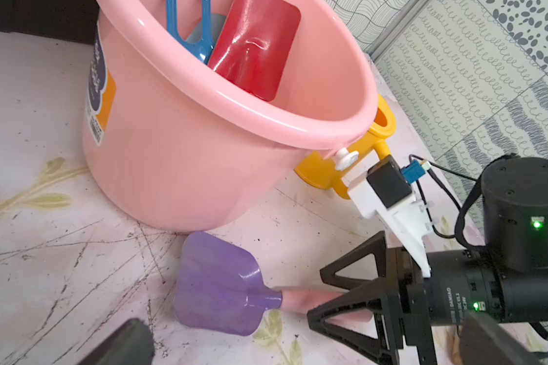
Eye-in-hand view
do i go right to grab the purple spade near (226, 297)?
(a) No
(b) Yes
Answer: (a)
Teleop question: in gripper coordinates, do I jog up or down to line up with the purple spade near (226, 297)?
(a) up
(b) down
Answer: (b)
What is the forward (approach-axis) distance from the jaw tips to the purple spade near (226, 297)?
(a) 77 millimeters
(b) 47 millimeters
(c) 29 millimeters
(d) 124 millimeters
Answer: (d)
